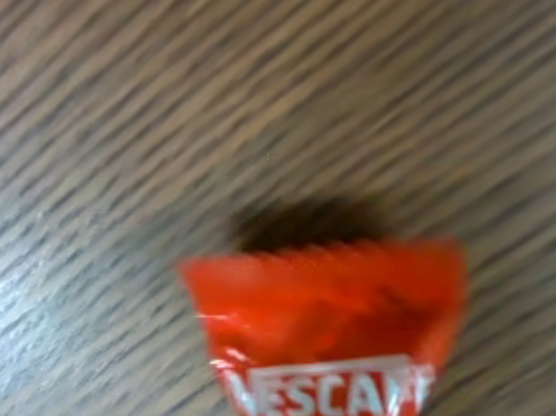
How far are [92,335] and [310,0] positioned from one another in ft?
0.181

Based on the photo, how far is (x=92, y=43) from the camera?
0.269 feet

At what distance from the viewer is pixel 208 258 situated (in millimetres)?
87

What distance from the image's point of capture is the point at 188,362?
0.302ft

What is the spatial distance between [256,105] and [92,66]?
2.1 cm

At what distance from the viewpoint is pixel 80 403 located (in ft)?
0.312

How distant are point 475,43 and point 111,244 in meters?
0.055

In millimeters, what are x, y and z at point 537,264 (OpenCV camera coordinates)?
(36, 8, 84)

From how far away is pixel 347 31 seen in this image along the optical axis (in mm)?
79

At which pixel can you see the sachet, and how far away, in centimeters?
[324, 345], 7.6 centimeters

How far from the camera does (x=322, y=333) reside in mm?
76

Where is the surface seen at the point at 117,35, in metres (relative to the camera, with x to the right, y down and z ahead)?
(-0.020, -0.021, 0.081)

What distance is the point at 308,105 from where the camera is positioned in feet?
0.267

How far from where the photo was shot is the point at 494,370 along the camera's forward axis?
8.9cm

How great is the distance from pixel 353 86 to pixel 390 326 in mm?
31
